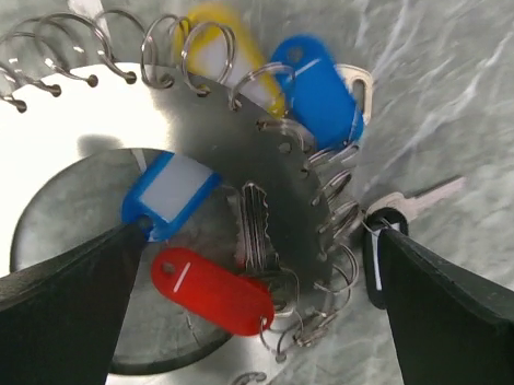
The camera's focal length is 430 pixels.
[request] If the silver key at (410, 207) and the blue-headed key at (320, 101) traded places in a tray, with the blue-headed key at (320, 101) moving to where the silver key at (410, 207) is, which way in the image would the blue-headed key at (320, 101) move, right or left?
[reply] right
[request] After a pan to centre the silver key at (410, 207) that stops halfway, on which side of centre does the silver key at (410, 207) remain, left or right?
[reply] right
[request] To shift a digital zoom from framing the blue-headed key at (320, 101) to framing the red-headed key at (233, 301), which horizontal direction must the view pan in the image, left or right?
[reply] left
[request] In a coordinate system for this image where y increases upward, would the blue-headed key at (320, 101) get a lower y value than the red-headed key at (233, 301)?
[reply] no
